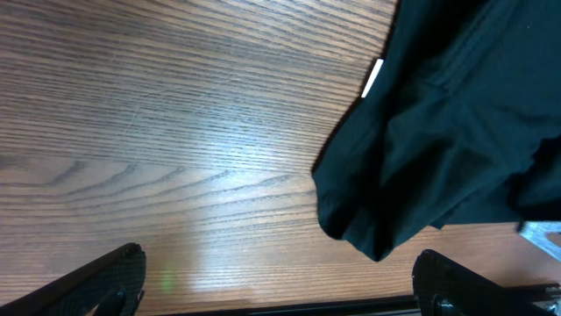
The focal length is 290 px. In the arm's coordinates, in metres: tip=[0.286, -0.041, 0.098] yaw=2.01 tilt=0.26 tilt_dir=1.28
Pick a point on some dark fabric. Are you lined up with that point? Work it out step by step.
Dark fabric: pixel (425, 163)
Going straight down, the gripper lands at: (246, 110)
Offset right in the picture ≈ 0.135 m
Offset up in the picture ≈ -0.050 m
Picture right, in the arm's axes = (cos(yaw), sin(yaw)) = (cos(2.01), sin(2.01)) = (-0.425, 0.905)
Picture up, in the arm's axes = (-sin(yaw), cos(yaw)) = (-0.905, -0.425)
Move = offset right × picture right + offset up × picture up = 0.135 × (-0.425, 0.905) + (-0.050) × (-0.905, -0.425) = (-0.012, 0.143) m
Goal = tip + move = (0.286, -0.041) + (-0.012, 0.143) = (0.274, 0.102) m
Distance to move = √((-0.012)² + 0.143²) = 0.144 m
Lined up (within 0.02 m)? 0.144 ≥ 0.02, so no
